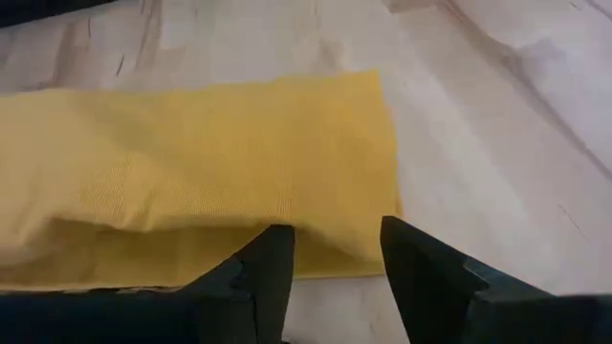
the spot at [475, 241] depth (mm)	139
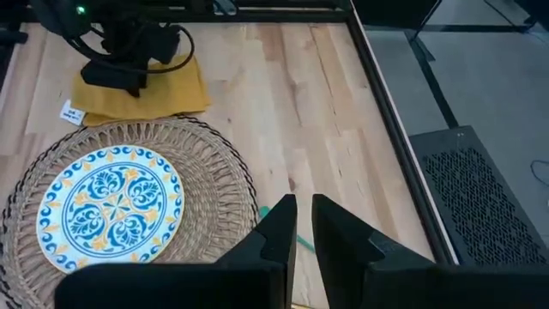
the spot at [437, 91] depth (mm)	1666
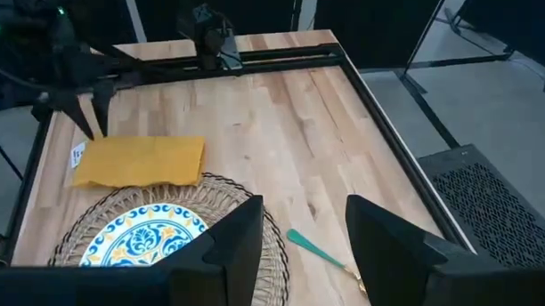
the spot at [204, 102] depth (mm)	700
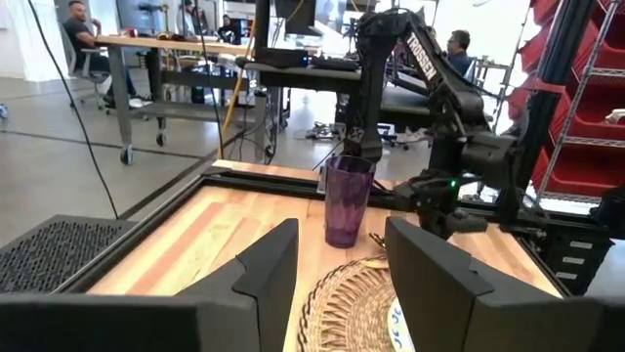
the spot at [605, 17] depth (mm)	1571
